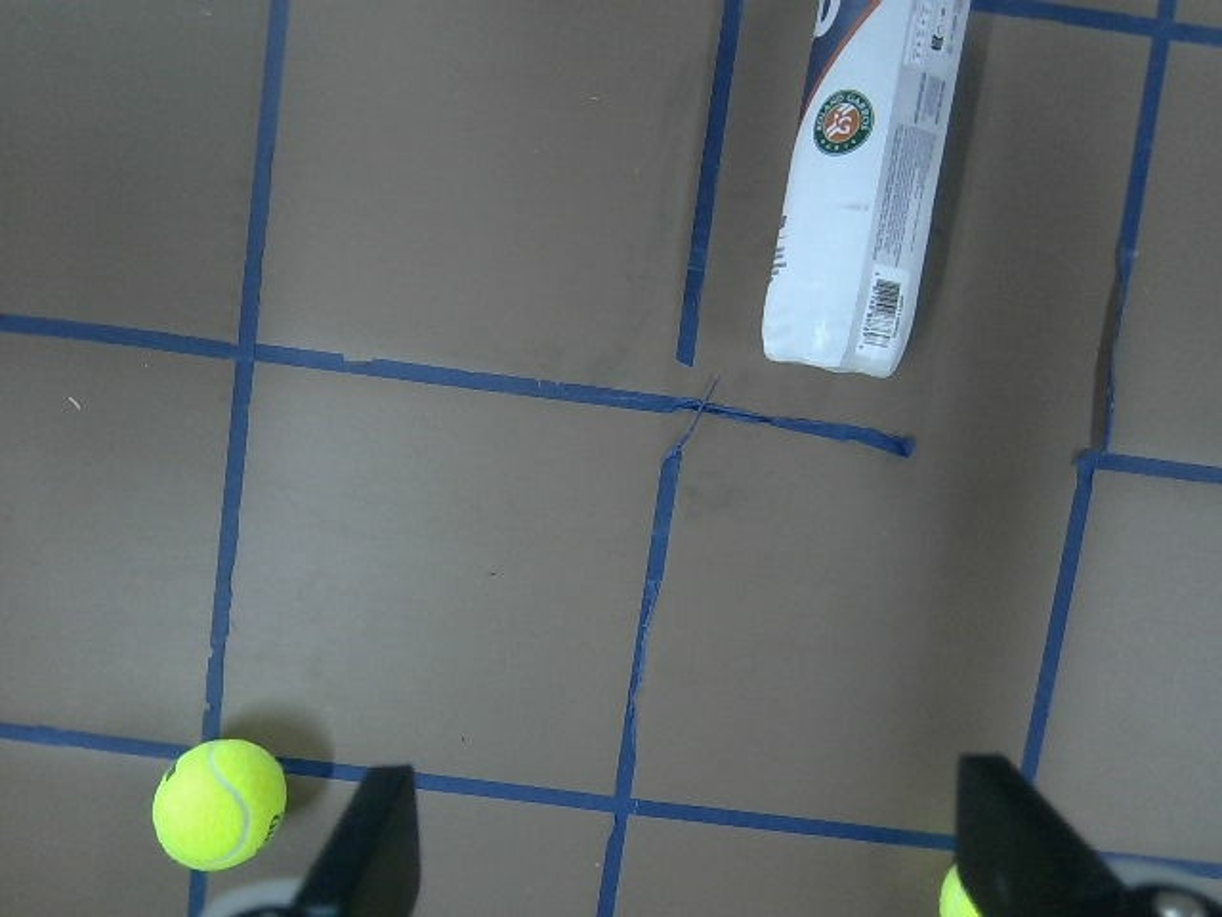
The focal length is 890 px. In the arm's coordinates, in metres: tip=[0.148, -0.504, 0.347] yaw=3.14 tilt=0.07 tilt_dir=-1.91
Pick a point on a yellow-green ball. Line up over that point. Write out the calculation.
Yellow-green ball: pixel (218, 803)
Going straight down, the gripper lands at: (628, 538)
Error right in the image ≈ -0.219 m
Error up in the image ≈ -0.126 m
Image right, in the arm's axes = (cos(yaw), sin(yaw)) = (cos(3.14), sin(3.14)) = (-1.000, 0.002)
Image up, in the arm's axes = (-sin(yaw), cos(yaw)) = (-0.002, -1.000)
Move = error right × image right + error up × image up = -0.219 × (-1.000, 0.002) + (-0.126) × (-0.002, -1.000) = (0.219, 0.126) m
Goal = tip + move = (0.148, -0.504) + (0.219, 0.126) = (0.367, -0.378) m
Distance to move = √(0.219² + 0.126²) = 0.253 m
Lined up before the move (within 0.02 m)? 0.253 ≥ 0.02, so no
